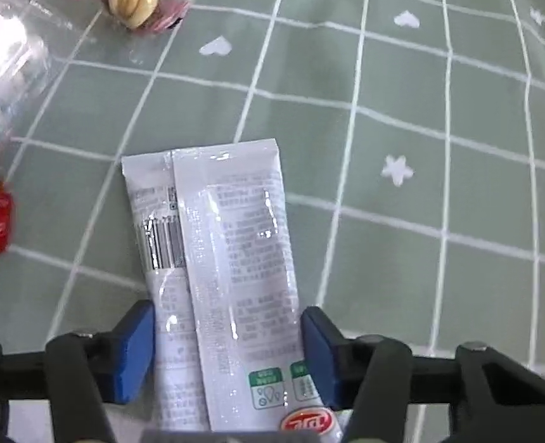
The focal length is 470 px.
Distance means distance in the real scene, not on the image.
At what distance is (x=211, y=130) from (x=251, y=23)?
0.069 m

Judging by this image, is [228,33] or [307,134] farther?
[228,33]

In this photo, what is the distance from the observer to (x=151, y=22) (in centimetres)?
21.7

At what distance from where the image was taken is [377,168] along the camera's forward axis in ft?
0.656

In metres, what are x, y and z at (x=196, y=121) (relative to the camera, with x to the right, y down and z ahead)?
(-0.033, -0.044, 0.205)

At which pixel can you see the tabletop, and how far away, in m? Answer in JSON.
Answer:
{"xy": [364, 42], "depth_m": 0.228}

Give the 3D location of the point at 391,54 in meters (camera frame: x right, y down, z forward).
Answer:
(0.062, -0.084, 0.226)

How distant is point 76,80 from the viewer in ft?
0.690

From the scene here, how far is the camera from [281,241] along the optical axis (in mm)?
158

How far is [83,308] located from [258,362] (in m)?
0.073

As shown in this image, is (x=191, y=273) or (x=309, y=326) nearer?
(x=309, y=326)

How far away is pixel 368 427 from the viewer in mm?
65

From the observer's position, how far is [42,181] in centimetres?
18.8

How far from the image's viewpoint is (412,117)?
212mm

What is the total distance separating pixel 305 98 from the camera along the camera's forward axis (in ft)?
0.694

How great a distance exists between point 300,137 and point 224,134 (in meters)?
0.033

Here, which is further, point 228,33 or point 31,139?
point 228,33

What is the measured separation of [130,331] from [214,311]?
0.139 ft
